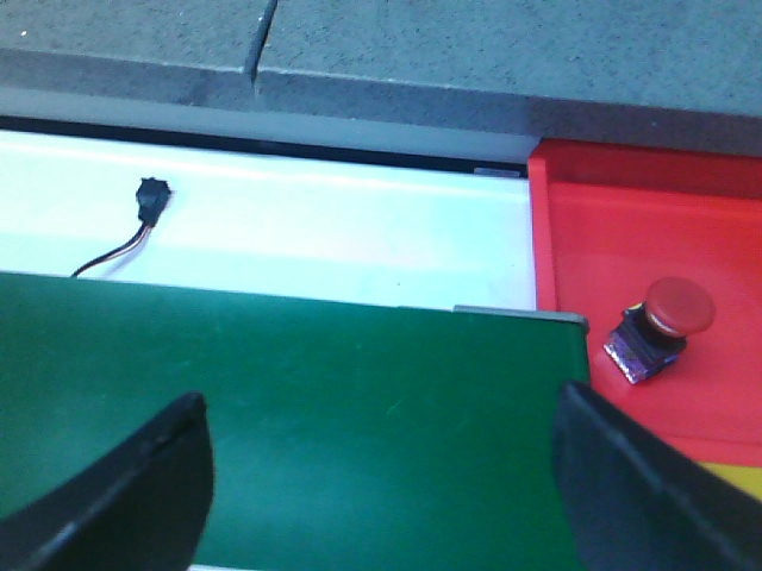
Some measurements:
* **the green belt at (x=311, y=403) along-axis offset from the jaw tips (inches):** 6
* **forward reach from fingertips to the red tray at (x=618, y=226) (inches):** 13
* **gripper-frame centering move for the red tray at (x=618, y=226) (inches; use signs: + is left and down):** -7, 2
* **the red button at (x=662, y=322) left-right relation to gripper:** right
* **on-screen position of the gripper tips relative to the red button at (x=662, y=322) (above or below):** below
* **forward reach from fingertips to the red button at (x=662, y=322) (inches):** 8
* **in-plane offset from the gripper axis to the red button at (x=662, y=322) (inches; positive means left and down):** -6, 3
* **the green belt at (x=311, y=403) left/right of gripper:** left
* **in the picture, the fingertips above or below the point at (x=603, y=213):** below
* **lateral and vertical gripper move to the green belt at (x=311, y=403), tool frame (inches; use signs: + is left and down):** 1, 4
